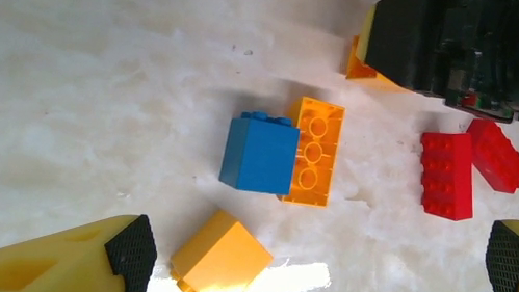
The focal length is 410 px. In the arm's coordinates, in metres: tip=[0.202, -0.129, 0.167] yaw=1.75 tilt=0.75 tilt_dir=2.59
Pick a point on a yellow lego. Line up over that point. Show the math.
Yellow lego: at (314, 151)
Going straight down, the gripper lands at: (171, 167)
Gap right in the image ≈ 0.082 m
Gap up in the image ≈ 0.008 m
Image right, in the arm's axes = (cos(yaw), sin(yaw)) = (cos(1.75), sin(1.75)) = (-0.178, 0.984)
Image up, in the arm's axes = (-sin(yaw), cos(yaw)) = (-0.984, -0.178)
Move = gap right × image right + gap up × image up = 0.082 × (-0.178, 0.984) + 0.008 × (-0.984, -0.178) = (-0.022, 0.079) m
New position = tip + move = (0.202, -0.129) + (-0.022, 0.079) = (0.180, -0.050) m
Distance to move = √((-0.022)² + 0.079²) = 0.082 m
Lined up before moving (within 0.02 m)? 0.082 ≥ 0.02, so no
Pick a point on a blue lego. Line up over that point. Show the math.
Blue lego: at (260, 153)
Going straight down, the gripper lands at: (171, 167)
Gap right in the image ≈ 0.039 m
Gap up in the image ≈ 0.008 m
Image right, in the arm's axes = (cos(yaw), sin(yaw)) = (cos(1.75), sin(1.75)) = (-0.178, 0.984)
Image up, in the arm's axes = (-sin(yaw), cos(yaw)) = (-0.984, -0.178)
Move = gap right × image right + gap up × image up = 0.039 × (-0.178, 0.984) + 0.008 × (-0.984, -0.178) = (-0.015, 0.037) m
New position = tip + move = (0.202, -0.129) + (-0.015, 0.037) = (0.187, -0.092) m
Distance to move = √((-0.015)² + 0.037²) = 0.040 m
Lined up before moving (within 0.02 m)? 0.040 ≥ 0.02, so no
